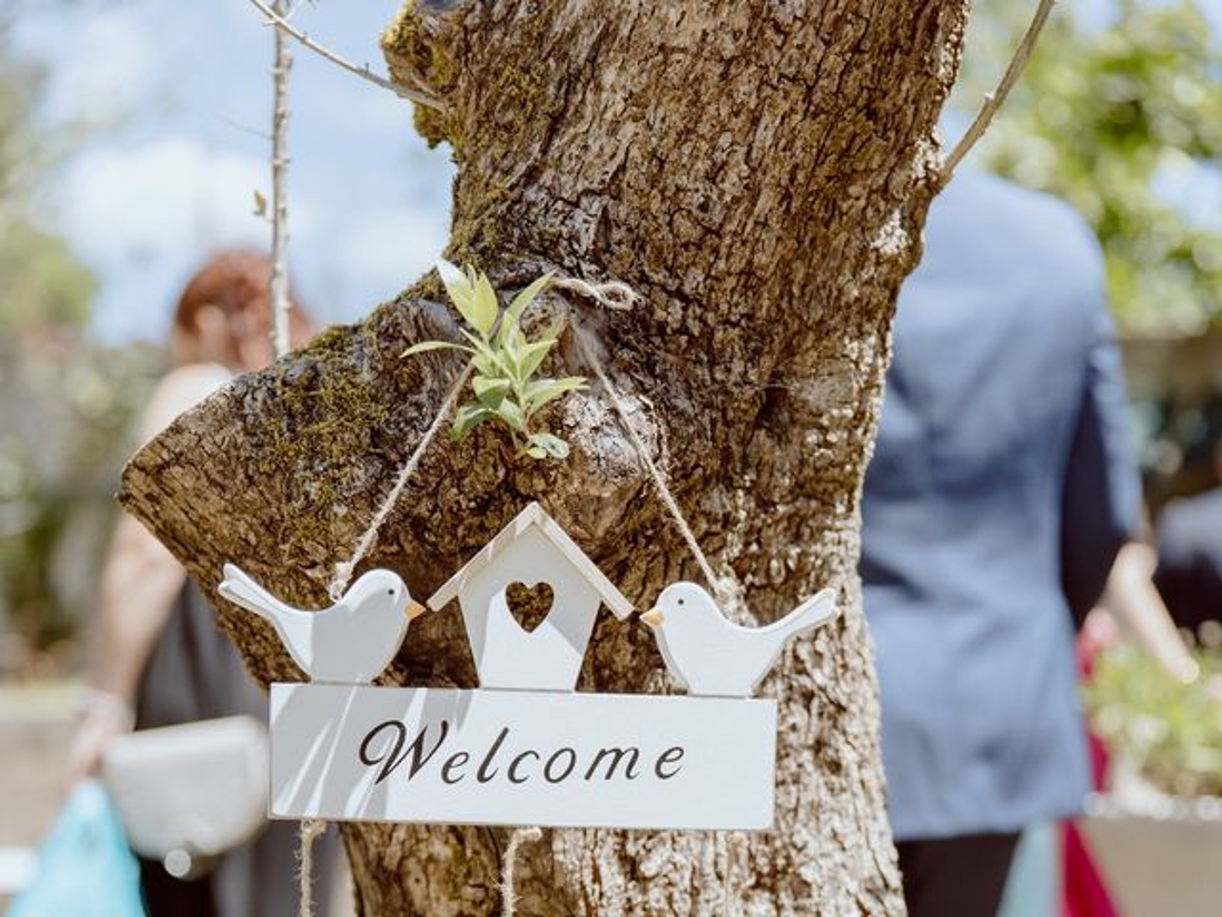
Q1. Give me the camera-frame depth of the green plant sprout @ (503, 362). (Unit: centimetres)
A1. 103.6

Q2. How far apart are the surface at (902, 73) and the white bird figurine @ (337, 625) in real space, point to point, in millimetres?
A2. 348

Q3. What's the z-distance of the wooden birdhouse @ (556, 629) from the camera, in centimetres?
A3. 106.3

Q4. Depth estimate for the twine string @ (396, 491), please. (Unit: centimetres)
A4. 105.1

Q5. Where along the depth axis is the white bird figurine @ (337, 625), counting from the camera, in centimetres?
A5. 104.1

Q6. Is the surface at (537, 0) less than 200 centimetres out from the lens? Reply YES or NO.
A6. YES

